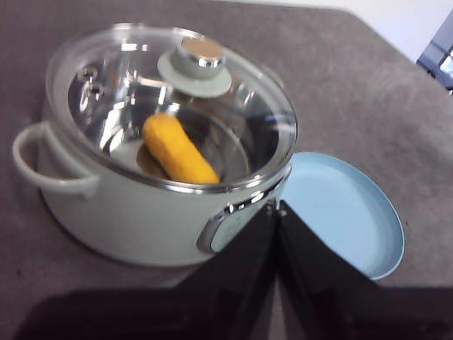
Prompt: Depth to the corn at column 179, row 150, please. Answer in cm.
Response: 39.6

Prompt: The gripper needs to line up with the corn at column 179, row 150; what side-to-side move does that take? Answer in cm. Count right as positive.
Response: -9.8

